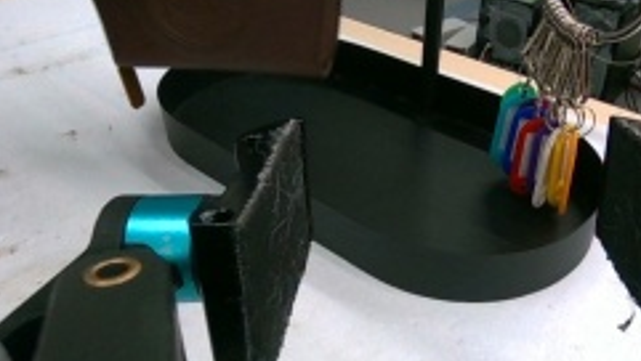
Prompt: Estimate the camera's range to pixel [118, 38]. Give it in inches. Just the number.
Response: 10.7

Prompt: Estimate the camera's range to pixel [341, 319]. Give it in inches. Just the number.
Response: 10.0

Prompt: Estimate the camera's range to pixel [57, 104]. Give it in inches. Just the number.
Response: 17.1

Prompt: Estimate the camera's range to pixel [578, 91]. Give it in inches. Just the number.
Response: 10.2

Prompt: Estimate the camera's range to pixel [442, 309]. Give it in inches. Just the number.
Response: 10.0

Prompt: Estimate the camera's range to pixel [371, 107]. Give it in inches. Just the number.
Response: 16.3

